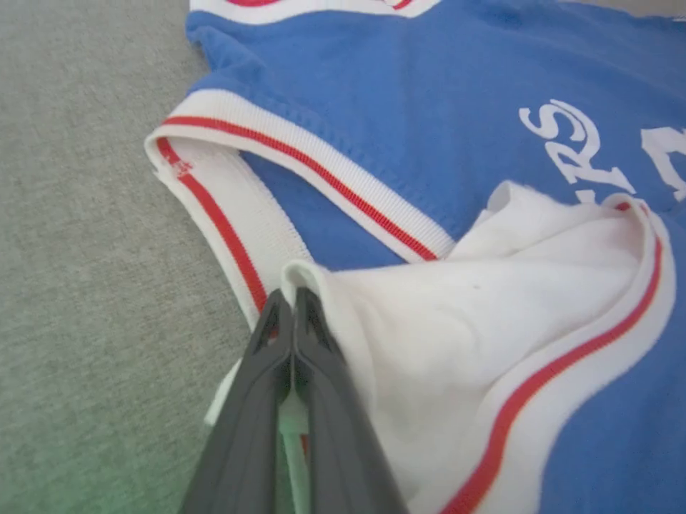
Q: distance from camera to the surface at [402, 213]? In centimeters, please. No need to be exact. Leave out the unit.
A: 13
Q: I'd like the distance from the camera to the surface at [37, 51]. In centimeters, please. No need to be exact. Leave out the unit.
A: 13
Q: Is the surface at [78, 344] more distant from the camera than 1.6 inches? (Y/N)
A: Y
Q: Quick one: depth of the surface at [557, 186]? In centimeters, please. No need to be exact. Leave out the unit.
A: 15
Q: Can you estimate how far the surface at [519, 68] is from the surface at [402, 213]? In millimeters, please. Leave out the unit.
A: 127
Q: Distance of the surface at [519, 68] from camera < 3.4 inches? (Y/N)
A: N
